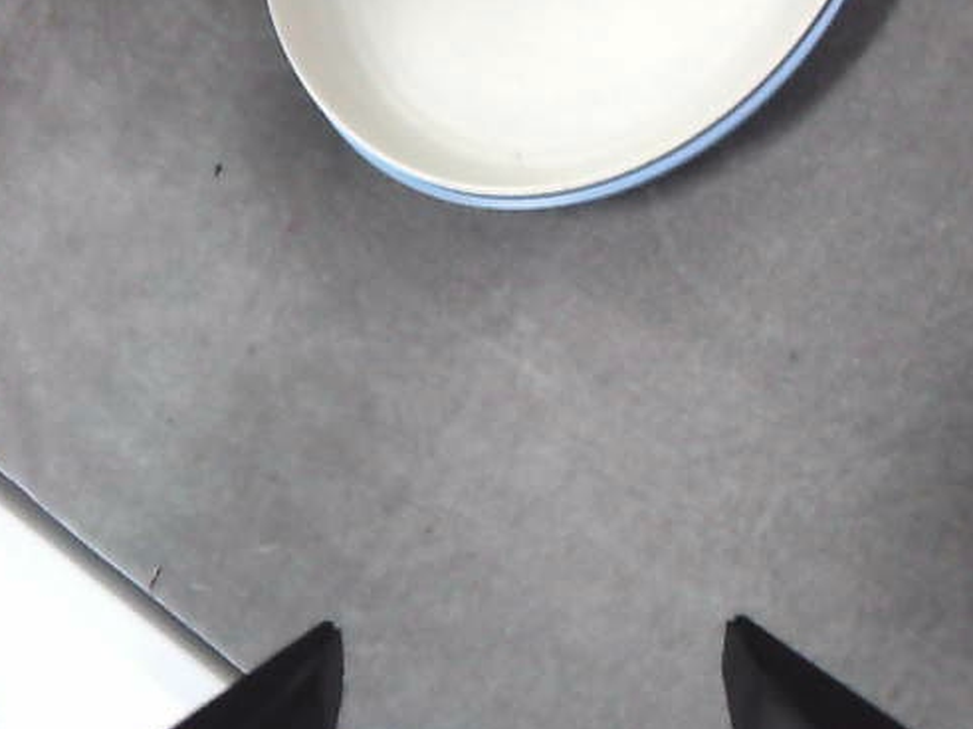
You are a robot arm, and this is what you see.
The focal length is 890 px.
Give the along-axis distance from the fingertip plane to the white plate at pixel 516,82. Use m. Approximately 0.226 m
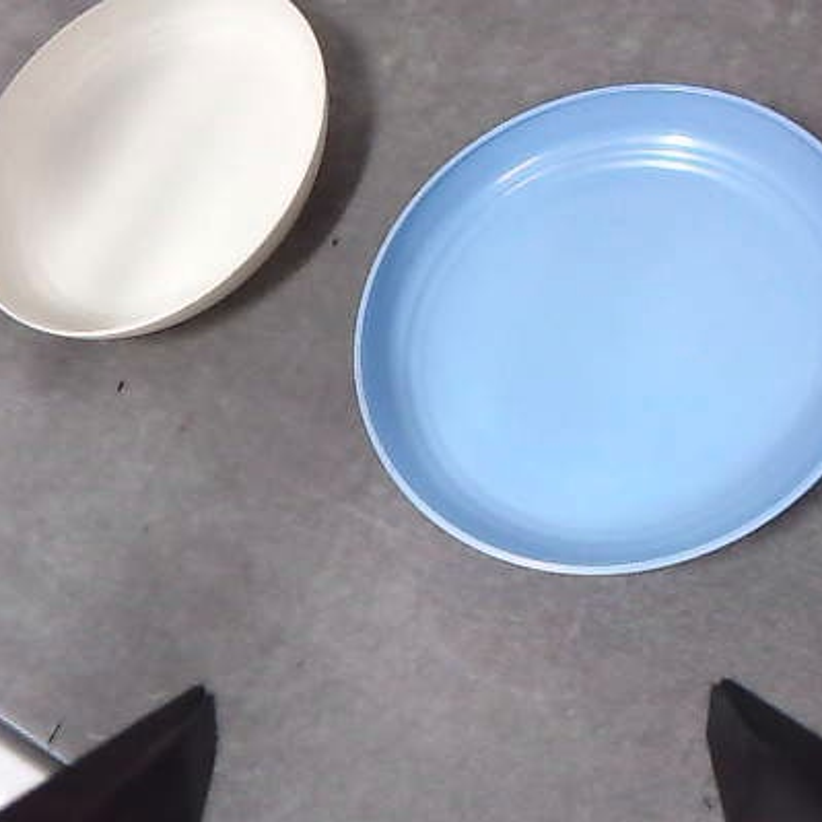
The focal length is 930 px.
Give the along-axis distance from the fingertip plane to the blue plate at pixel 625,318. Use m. Approximately 0.267 m
